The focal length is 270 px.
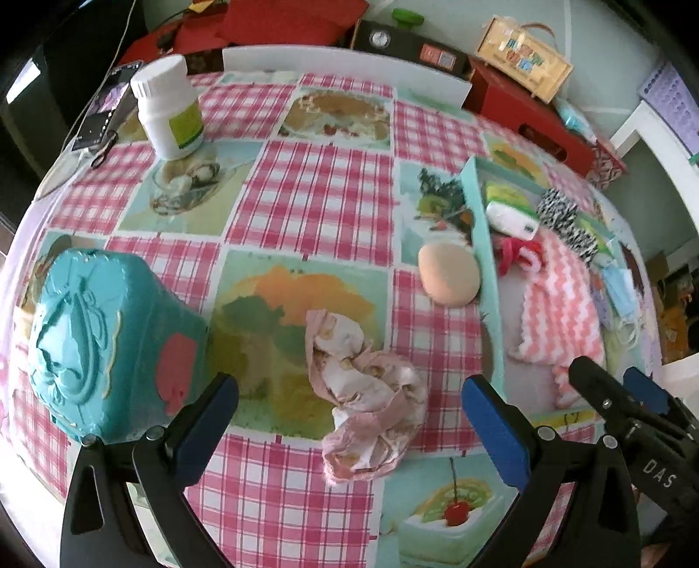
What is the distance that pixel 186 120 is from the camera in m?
0.166

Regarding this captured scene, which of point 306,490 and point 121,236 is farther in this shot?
point 121,236

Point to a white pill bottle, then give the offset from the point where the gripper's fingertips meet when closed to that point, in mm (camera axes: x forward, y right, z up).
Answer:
[168, 109], offset (11, -150, 194)

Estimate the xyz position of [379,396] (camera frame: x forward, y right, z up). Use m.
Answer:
(0.126, 0.016, -0.047)

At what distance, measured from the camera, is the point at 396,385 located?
138 mm

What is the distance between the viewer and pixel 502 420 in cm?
7.2

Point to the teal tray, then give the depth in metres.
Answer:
[489, 279], 0.171 metres

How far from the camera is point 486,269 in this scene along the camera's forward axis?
0.175 m

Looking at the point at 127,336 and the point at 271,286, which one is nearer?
the point at 127,336

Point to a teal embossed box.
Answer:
(101, 336)

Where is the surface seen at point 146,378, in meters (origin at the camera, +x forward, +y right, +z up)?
(0.083, -0.082, -0.032)

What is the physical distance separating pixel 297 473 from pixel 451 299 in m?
0.150

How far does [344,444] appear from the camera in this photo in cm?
11.8

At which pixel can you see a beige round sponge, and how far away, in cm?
(447, 279), 17.6 cm

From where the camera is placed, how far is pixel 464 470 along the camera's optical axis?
0.145m

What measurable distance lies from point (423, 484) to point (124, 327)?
0.183 metres

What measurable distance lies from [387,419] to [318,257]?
113 mm

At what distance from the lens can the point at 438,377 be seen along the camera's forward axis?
0.166 m

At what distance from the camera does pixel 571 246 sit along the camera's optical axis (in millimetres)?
205

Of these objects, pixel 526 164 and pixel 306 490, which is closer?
pixel 306 490

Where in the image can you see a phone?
(107,104)

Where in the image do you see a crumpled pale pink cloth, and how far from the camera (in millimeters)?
(365, 393), 124 millimeters

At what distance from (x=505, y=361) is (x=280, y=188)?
0.221 meters
